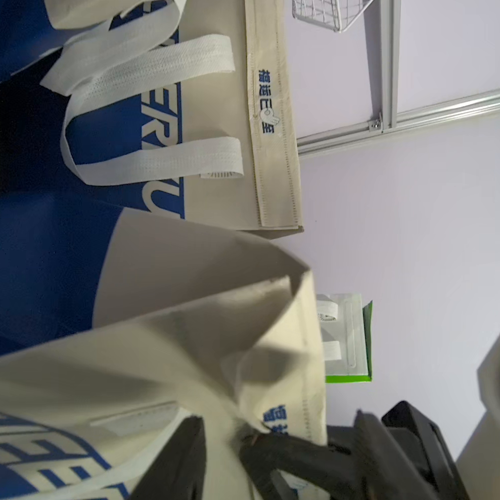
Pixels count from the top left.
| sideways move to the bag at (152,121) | Left 92 millimetres. |
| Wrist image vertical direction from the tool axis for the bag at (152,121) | Up. |
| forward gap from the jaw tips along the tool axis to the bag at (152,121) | 209 millimetres. |
